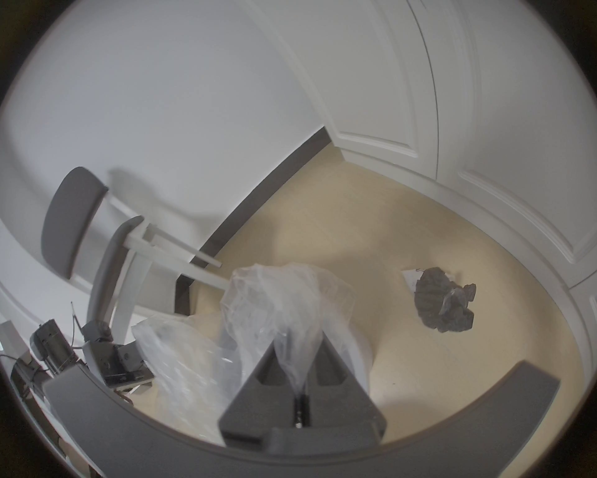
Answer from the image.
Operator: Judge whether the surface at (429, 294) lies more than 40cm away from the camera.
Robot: no
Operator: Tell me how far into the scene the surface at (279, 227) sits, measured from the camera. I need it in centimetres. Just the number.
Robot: 64.2
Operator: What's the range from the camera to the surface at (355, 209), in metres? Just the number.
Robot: 0.488
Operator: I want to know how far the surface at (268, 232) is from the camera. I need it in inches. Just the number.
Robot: 26.2
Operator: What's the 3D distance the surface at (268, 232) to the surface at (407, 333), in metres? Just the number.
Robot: 0.578
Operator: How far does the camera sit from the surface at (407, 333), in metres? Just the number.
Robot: 0.266
